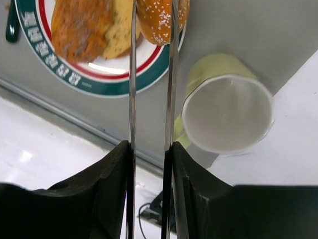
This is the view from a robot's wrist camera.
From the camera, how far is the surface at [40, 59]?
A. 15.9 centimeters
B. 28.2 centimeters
B. 28.2 centimeters

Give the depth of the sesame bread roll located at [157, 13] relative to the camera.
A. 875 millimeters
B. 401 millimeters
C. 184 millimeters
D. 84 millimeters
C. 184 millimeters

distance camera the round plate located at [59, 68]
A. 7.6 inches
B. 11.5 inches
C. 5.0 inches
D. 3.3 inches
B. 11.5 inches

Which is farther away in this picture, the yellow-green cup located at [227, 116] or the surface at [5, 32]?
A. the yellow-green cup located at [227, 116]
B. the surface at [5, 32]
B. the surface at [5, 32]

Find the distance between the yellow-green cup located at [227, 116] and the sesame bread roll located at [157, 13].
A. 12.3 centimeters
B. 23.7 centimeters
A. 12.3 centimeters

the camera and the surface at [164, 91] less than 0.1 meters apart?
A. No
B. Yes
A. No

